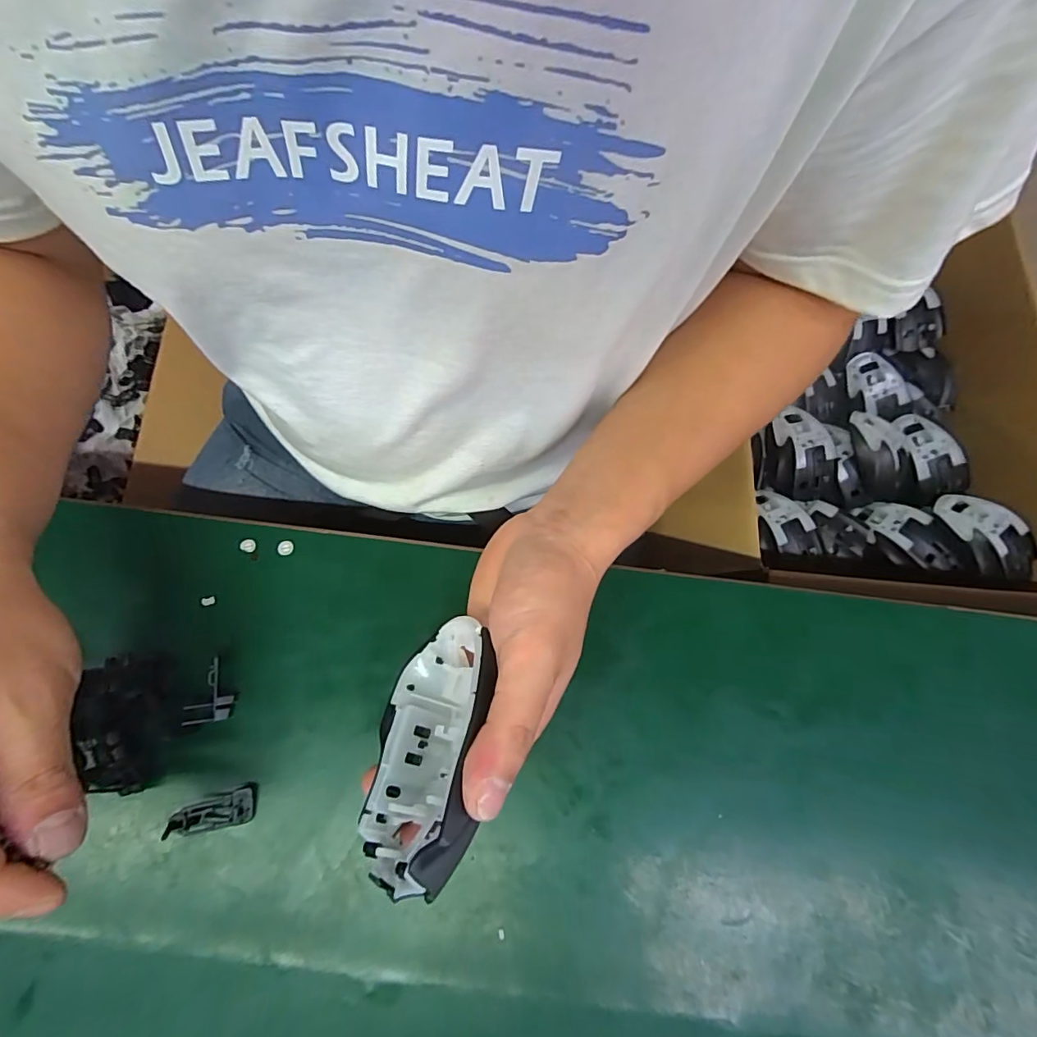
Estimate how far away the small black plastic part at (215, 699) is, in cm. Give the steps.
Edges: (220, 659), (180, 724)
Real span ≈ 4.8 cm
Span in the image = √((220 - 180)² + (724 - 659)²) = 76 px
Focal length ≈ 500 px
Distance = focal length × real span / span in the image = 500 × 4.8 / 76 = 31.6 cm
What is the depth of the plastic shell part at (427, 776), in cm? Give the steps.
Edges: (465, 615), (396, 902)
Real span ≈ 13.6 cm
Span in the image = √((465 - 396)² + (902 - 615)²) = 295 px
Distance = focal length × real span / span in the image = 500 × 13.6 / 295 = 23.1 cm
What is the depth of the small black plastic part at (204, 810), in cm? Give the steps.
Edges: (161, 834), (257, 800)
Real span ≈ 5.9 cm
Span in the image = √((257 - 161)² + (834 - 800)²) = 102 px
Distance = focal length × real span / span in the image = 500 × 5.9 / 102 = 28.9 cm
